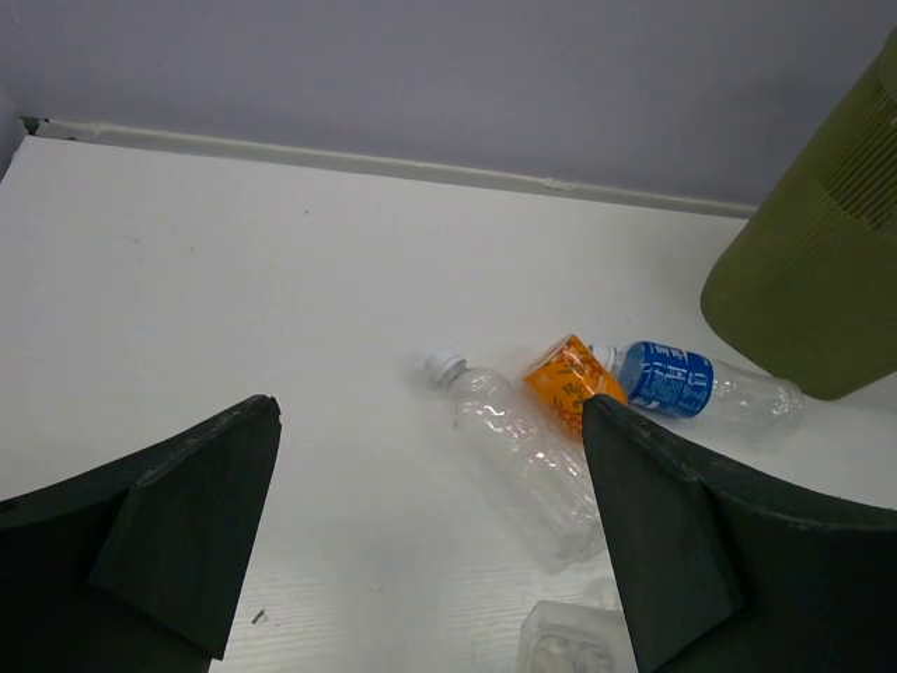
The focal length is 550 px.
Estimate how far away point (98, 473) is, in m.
0.092
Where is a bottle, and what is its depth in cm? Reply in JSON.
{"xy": [537, 466], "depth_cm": 43.8}
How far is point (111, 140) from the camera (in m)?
0.612
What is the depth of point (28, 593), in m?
0.062
